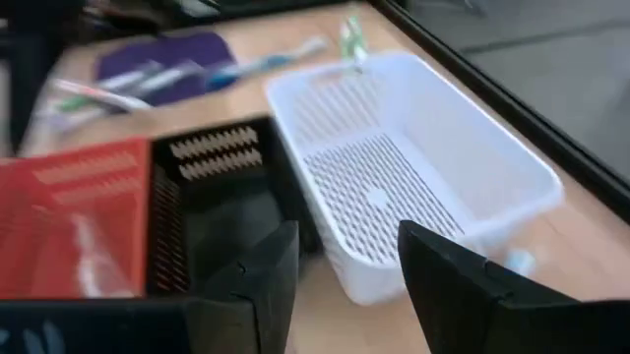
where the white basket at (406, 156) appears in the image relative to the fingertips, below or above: above
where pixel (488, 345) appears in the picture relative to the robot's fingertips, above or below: below
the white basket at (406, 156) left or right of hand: right
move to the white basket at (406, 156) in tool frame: 8.0 cm right, 3.8 cm down, 21.4 cm forward
